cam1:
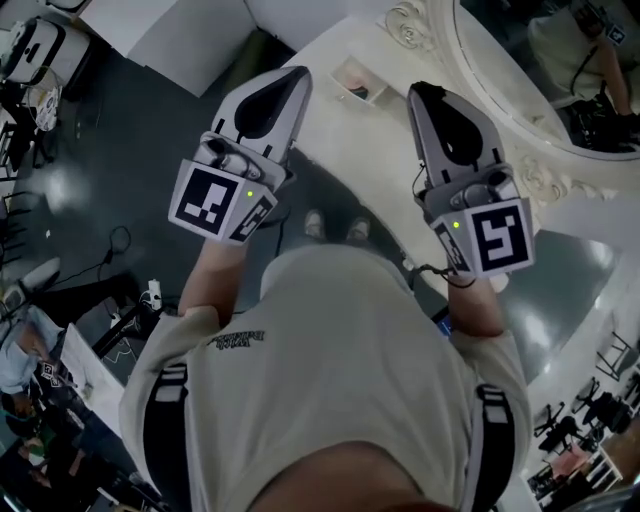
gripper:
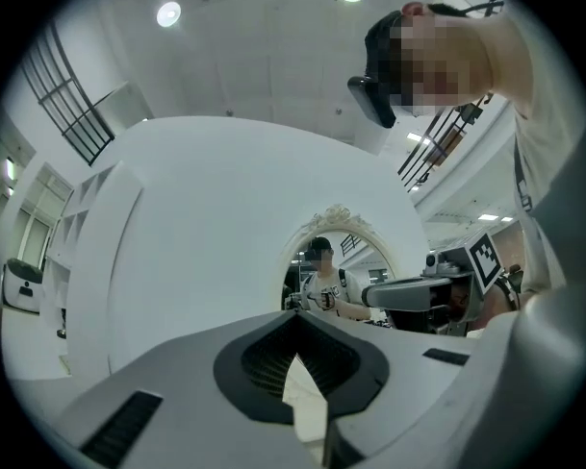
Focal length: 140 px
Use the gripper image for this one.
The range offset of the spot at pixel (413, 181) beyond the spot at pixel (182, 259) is 222.5 centimeters.
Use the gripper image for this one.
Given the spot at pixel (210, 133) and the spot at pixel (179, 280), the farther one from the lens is the spot at pixel (210, 133).
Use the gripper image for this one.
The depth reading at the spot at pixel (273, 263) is 52.0 centimeters.
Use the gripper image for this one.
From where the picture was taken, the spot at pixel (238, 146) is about 82.8 centimeters away.
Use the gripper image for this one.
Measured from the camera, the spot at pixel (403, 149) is 382.3 centimeters away.
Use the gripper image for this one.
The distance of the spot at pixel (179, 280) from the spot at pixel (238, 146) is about 83.2 centimeters.
